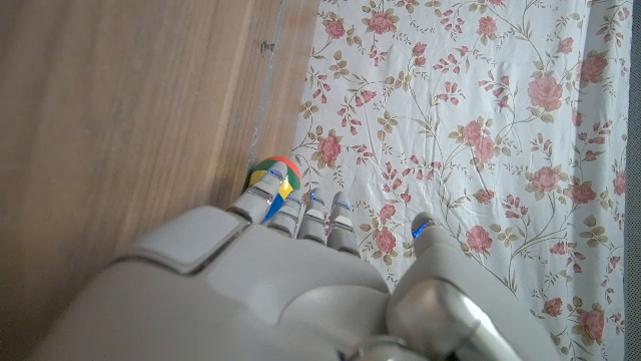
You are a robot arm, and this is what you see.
The estimated distance from the surface at (x=286, y=17) to the surface at (x=508, y=178) is 0.59 meters.
The estimated distance from the surface at (x=522, y=147) to the surface at (x=373, y=95) is 0.39 meters.
The estimated distance from the surface at (x=539, y=276) to the surface at (x=575, y=260) is 0.11 meters.
The photo places the surface at (x=578, y=155) at a depth of 0.57 meters.
The surface at (x=286, y=17) appears at a camera distance of 0.30 meters.
In camera coordinates, the surface at (x=373, y=95) has a depth of 0.55 meters.
